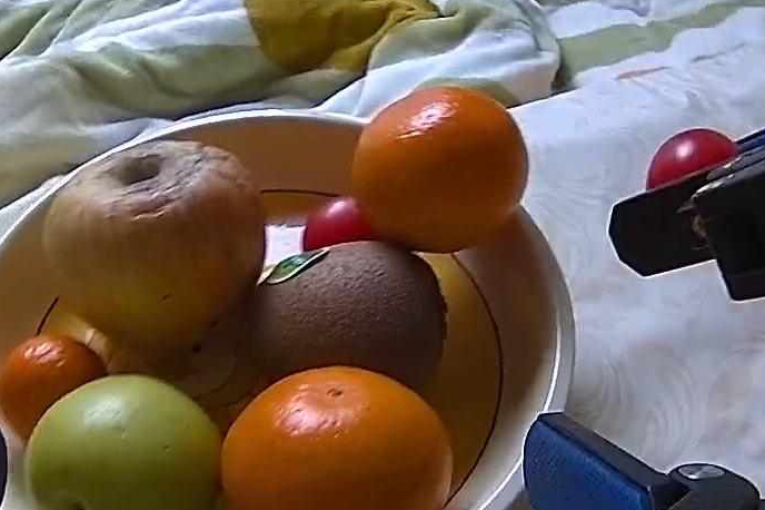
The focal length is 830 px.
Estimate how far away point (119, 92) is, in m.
0.674
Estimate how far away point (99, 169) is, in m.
0.259
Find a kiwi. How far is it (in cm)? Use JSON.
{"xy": [365, 304], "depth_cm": 23.3}
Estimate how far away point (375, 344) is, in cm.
22.8
